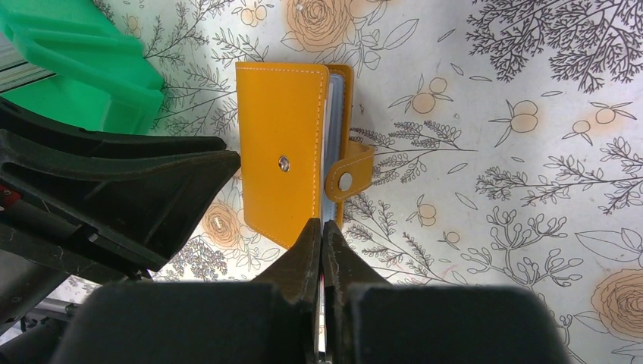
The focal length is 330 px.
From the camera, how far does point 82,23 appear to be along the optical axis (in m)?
0.208

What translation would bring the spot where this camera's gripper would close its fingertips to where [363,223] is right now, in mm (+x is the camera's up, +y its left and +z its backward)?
(-5, -25, -57)

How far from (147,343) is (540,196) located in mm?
179

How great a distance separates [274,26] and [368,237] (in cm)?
14.0

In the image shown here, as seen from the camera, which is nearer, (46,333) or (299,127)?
(299,127)

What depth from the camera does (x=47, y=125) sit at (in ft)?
0.542

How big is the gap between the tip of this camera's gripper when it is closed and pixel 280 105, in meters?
0.066

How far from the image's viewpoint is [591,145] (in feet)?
0.478

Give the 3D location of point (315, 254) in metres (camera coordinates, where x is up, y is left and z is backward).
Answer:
(-0.021, 0.003, -0.101)

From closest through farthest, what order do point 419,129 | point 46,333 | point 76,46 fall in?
point 419,129 < point 76,46 < point 46,333

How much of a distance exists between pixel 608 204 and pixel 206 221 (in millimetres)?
258

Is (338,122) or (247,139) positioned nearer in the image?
(338,122)

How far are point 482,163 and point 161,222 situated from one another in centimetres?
17.7

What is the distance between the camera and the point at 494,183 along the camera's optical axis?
0.167 m

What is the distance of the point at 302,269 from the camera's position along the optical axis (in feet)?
0.288

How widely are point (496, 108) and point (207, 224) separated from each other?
222 millimetres

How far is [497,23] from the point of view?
148 millimetres

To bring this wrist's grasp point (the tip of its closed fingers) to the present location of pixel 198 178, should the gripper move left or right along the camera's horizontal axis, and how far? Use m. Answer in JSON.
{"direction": "left", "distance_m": 0.076}

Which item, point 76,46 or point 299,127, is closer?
point 299,127

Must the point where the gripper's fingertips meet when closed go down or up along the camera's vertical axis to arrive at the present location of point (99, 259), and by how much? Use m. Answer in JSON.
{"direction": "down", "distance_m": 0.019}

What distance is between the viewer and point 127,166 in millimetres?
165

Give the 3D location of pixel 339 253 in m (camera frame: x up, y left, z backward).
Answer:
(-0.021, -0.005, -0.101)

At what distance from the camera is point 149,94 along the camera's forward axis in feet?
0.684

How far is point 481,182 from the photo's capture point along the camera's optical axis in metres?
0.170

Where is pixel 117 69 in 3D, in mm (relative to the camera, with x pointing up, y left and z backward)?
(78, 138, -217)

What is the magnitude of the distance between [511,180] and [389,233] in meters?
0.073

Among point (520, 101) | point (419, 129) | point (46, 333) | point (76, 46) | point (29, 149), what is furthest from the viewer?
point (46, 333)
